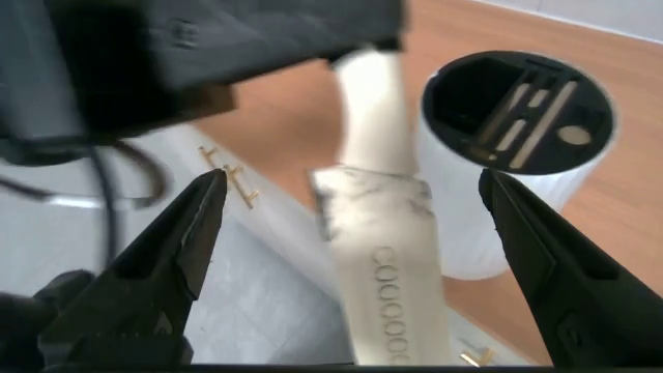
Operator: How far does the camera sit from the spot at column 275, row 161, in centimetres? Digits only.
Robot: 55.6
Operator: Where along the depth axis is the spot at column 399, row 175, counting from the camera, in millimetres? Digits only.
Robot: 135
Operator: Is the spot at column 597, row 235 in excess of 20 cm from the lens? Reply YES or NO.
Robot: YES
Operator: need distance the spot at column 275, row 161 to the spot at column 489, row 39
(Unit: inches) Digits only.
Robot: 19.5
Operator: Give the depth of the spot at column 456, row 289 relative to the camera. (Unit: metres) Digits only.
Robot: 0.389
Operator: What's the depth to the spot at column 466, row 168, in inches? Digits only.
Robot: 9.9
